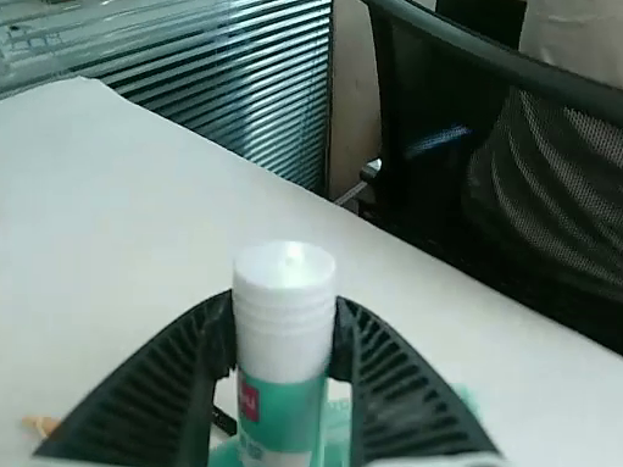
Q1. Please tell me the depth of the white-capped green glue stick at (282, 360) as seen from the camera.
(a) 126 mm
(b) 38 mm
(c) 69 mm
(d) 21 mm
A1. a

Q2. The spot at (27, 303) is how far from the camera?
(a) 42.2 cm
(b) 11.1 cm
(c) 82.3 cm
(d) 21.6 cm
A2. a

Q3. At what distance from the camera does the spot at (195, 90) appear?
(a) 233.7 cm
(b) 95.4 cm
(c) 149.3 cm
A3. b

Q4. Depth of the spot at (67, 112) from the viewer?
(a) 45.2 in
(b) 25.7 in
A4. b

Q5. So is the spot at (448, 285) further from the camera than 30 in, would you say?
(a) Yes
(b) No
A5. b

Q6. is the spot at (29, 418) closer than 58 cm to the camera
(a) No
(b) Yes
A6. b

